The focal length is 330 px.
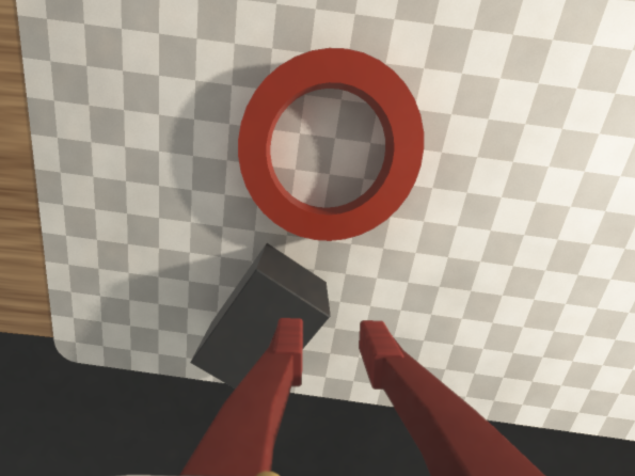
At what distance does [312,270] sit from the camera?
0.814 feet

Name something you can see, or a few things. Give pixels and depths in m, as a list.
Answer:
- box (260, 315): 0.199 m

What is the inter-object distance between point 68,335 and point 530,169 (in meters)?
0.37

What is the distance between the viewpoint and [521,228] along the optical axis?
0.800ft

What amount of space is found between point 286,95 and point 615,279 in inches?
10.37

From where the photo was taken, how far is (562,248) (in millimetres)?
249

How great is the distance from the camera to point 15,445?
105.9 cm

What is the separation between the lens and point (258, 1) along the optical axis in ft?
0.65

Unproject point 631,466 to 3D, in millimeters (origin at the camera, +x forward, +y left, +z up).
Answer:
(1125, -987, -730)

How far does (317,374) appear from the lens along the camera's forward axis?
0.899ft

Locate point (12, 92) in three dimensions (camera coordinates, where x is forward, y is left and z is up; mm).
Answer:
(208, 203, 96)

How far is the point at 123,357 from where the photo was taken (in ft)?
0.87

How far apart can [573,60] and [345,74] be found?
14.0 centimetres

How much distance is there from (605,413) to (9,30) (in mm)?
519

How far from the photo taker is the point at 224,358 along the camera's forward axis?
0.680 ft
